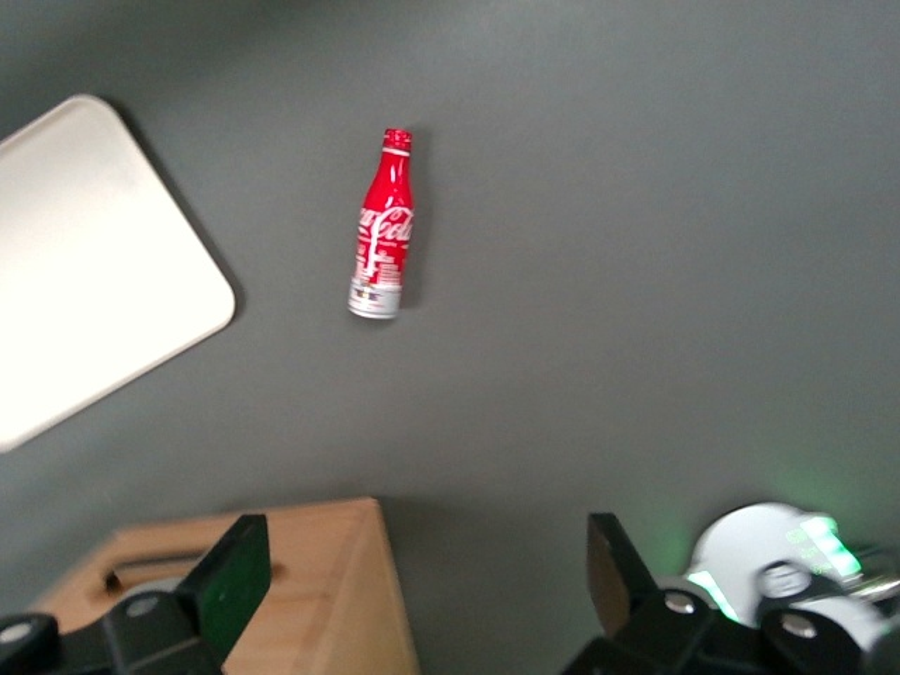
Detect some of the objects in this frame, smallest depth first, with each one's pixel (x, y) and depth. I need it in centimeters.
wooden box: [333, 605]; 49.5 cm
red coca-cola bottle: [384, 231]; 52.8 cm
white rectangular tray: [104, 279]; 59.2 cm

